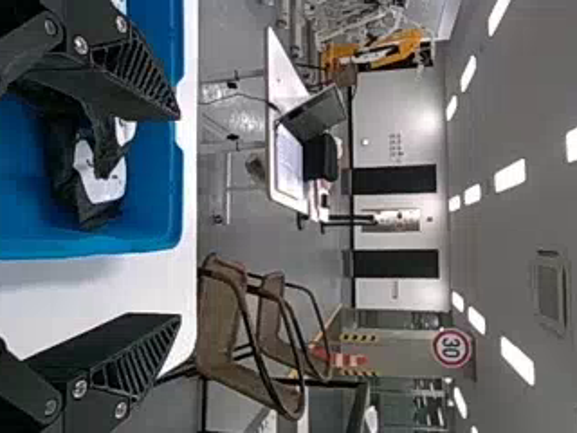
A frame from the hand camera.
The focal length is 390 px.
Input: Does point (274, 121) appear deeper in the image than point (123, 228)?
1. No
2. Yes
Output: 2
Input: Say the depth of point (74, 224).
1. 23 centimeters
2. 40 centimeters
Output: 2
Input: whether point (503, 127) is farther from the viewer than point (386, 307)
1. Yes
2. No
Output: 2
